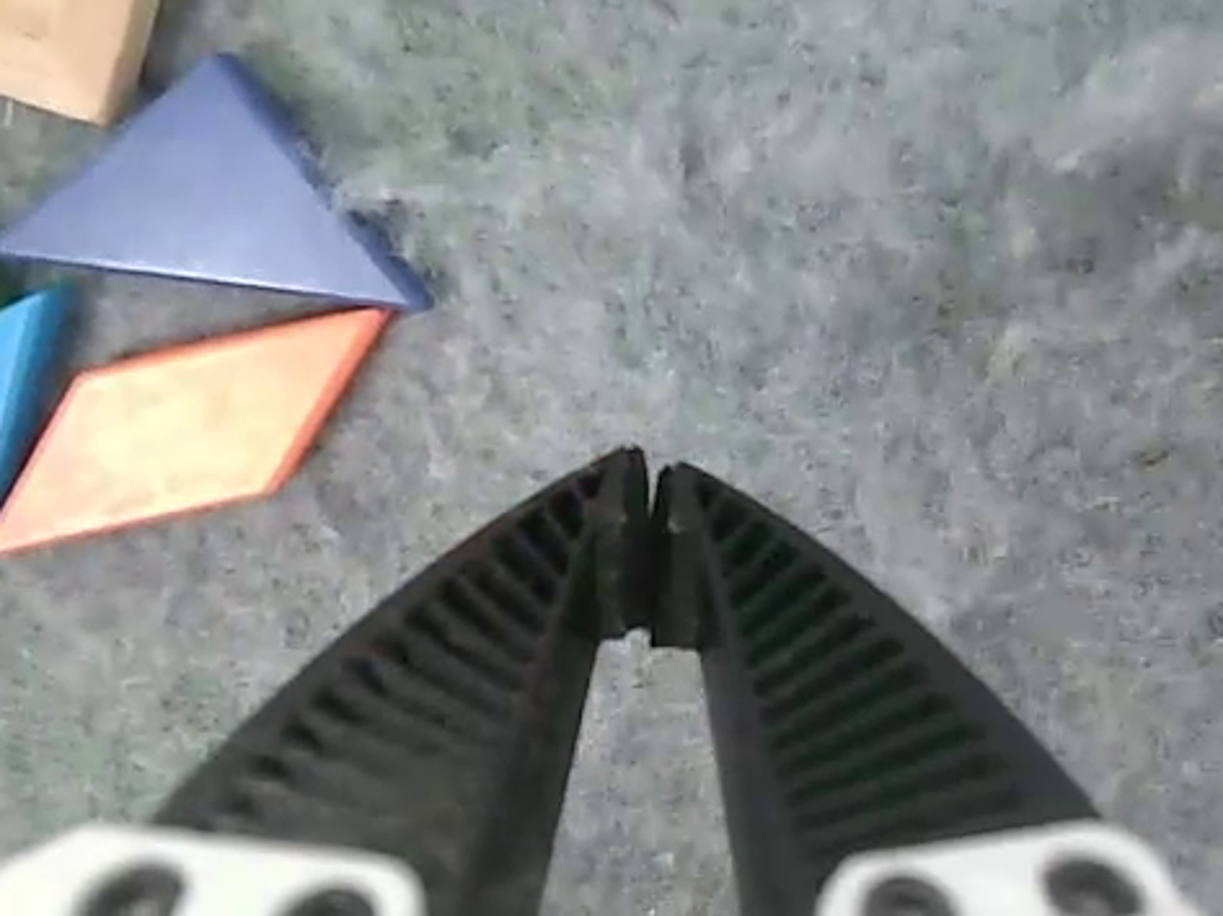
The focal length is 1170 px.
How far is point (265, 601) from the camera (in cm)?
20.3
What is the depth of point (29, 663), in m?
0.20
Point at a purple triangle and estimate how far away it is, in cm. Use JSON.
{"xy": [210, 203], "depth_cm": 18.1}
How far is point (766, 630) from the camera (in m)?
0.10
